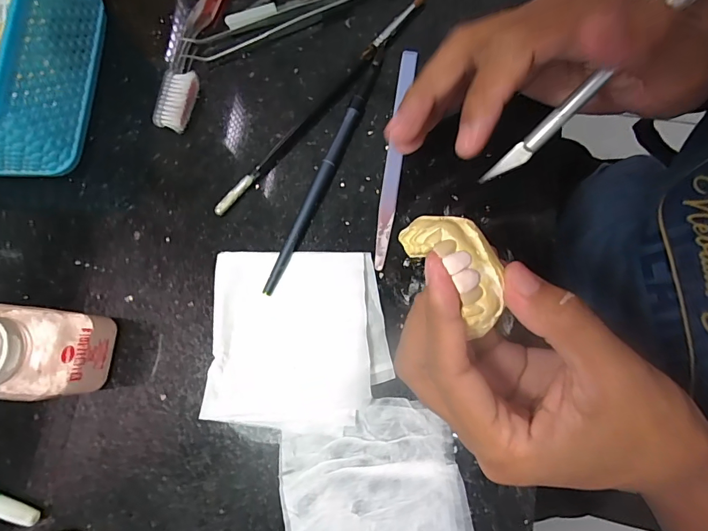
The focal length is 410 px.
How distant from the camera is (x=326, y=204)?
24.3cm

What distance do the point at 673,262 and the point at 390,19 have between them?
262 millimetres

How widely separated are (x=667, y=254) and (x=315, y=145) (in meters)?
0.27

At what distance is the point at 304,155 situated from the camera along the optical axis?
9.77 inches

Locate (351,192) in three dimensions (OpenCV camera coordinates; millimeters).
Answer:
(-1, -43, 243)

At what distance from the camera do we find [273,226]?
241mm

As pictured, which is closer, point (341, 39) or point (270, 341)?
point (270, 341)

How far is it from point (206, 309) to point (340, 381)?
87 millimetres

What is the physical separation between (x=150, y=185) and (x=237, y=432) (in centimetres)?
15.4

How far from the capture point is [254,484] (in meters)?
0.21

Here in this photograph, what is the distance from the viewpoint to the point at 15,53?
0.20 m

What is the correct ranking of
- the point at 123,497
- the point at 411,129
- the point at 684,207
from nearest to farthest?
the point at 411,129, the point at 123,497, the point at 684,207

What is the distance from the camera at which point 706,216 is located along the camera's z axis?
0.901 feet

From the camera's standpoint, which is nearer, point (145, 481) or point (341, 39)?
point (145, 481)

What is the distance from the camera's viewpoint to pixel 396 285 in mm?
231

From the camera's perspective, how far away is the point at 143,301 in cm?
23.6

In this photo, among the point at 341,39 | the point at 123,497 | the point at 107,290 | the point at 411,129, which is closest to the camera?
the point at 411,129

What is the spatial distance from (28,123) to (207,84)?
0.323ft

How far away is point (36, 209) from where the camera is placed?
0.814 feet

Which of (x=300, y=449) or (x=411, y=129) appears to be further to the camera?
(x=300, y=449)

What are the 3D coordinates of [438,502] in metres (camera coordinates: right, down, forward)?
(0.043, 0.120, 0.208)

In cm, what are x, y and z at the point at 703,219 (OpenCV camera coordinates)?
(23.6, -3.1, 27.7)

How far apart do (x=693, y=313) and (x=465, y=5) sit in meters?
0.26
